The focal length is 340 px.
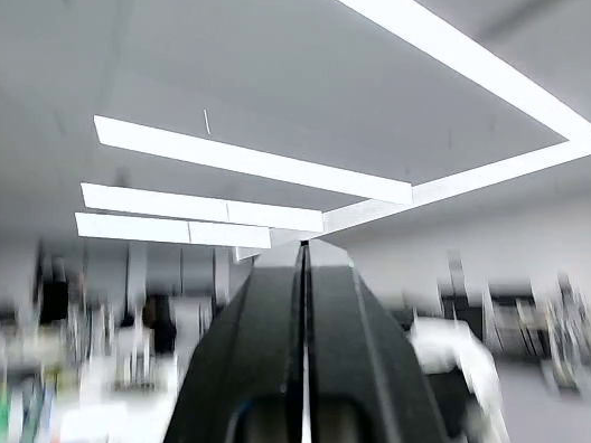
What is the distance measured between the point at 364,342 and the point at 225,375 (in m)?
0.024

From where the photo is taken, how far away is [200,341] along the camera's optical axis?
0.064 metres

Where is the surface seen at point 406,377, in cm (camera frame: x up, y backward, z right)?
(-2.6, -5.5, 1.8)

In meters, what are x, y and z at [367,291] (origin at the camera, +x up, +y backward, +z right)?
(-0.014, -0.069, 0.015)

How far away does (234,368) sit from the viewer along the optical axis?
5.7 centimetres

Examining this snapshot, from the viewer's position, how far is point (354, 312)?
6.4 centimetres

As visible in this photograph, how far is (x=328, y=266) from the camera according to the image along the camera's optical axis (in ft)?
0.243

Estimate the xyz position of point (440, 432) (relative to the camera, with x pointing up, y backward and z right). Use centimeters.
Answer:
(-3.2, -5.0, 2.2)

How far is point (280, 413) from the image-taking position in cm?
5.2

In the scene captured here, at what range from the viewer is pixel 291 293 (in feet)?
0.228

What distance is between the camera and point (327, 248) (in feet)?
0.262

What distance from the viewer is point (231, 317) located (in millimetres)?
66

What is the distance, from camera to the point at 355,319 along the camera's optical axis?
2.48 inches

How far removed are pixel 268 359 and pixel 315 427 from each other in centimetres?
1.3
